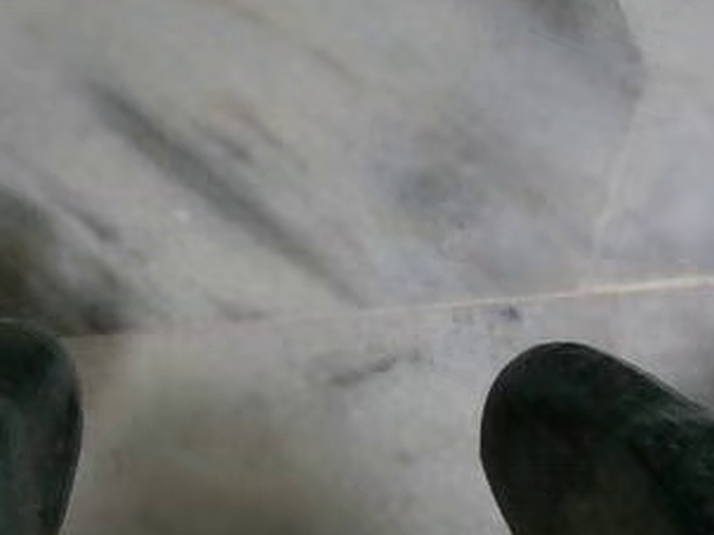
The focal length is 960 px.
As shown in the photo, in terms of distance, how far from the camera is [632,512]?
7.7 cm

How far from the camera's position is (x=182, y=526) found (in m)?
0.64

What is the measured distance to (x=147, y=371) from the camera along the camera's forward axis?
0.66 meters

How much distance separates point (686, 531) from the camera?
0.07m

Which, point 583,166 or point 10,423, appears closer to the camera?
point 10,423

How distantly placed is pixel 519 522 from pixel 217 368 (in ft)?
1.90

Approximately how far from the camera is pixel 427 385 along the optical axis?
68.8cm

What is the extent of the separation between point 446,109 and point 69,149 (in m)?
0.28

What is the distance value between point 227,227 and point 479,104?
214 mm

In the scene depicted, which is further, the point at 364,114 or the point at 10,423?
the point at 364,114

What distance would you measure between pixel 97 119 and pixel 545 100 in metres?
0.34

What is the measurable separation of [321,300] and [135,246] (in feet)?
0.46

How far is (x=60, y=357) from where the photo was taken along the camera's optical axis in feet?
0.30

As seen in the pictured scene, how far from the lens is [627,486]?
0.253 ft

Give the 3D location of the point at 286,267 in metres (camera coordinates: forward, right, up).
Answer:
(0.692, -0.052, 0.000)

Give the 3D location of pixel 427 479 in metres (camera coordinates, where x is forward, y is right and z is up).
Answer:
(0.673, 0.047, -0.146)

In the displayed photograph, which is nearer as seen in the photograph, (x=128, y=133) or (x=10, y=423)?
(x=10, y=423)

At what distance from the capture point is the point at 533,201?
737mm

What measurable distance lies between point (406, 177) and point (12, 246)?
0.29m

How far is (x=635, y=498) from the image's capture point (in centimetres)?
7.6

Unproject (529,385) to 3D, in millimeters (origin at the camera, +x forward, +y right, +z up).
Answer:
(95, 16, -11)
